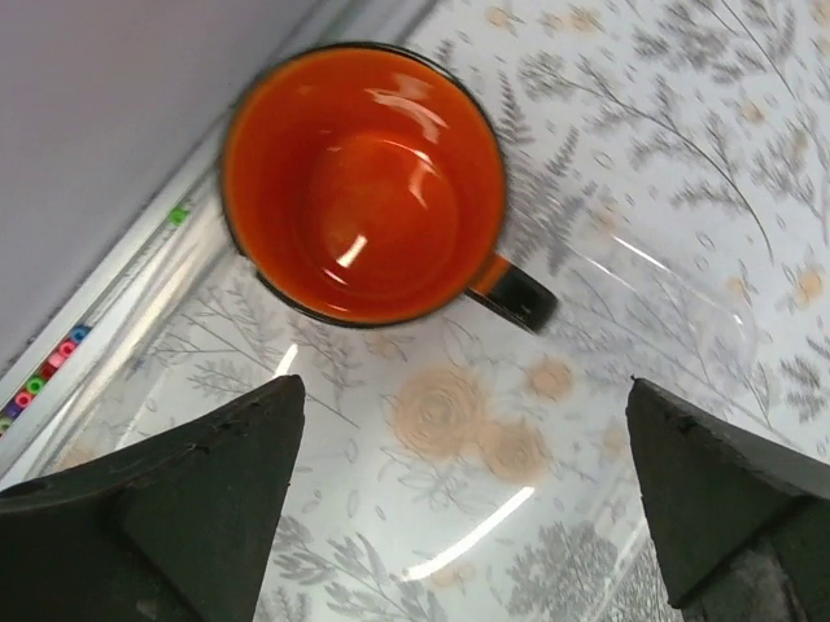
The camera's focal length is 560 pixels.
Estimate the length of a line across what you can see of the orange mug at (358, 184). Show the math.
True span ≈ 8.6 cm
Endpoints: (220, 181), (505, 188)
Apparent span = √((505 - 220)² + (188 - 181)²) = 285 px
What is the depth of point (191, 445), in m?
0.093
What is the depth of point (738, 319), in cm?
28.3
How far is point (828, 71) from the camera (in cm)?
28.6
